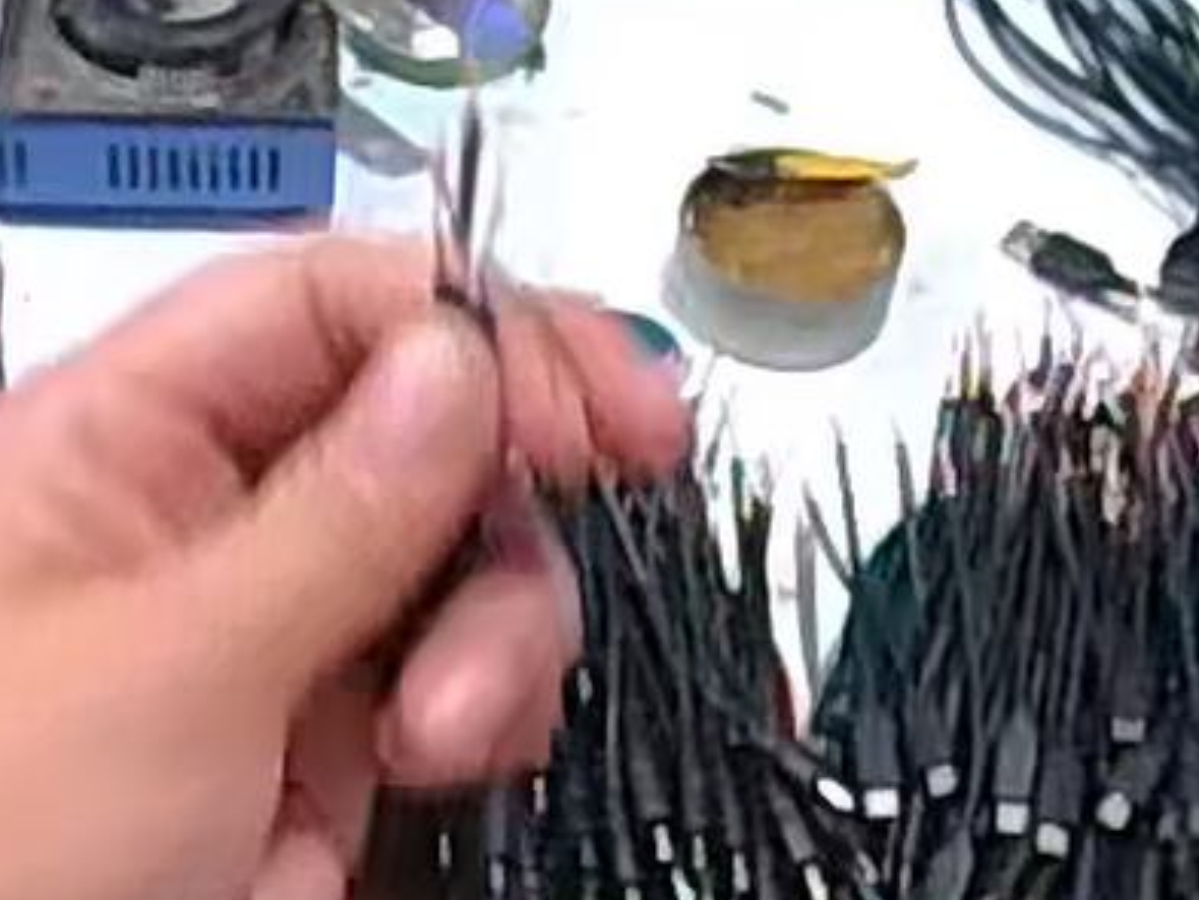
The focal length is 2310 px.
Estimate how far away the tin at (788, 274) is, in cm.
66.5
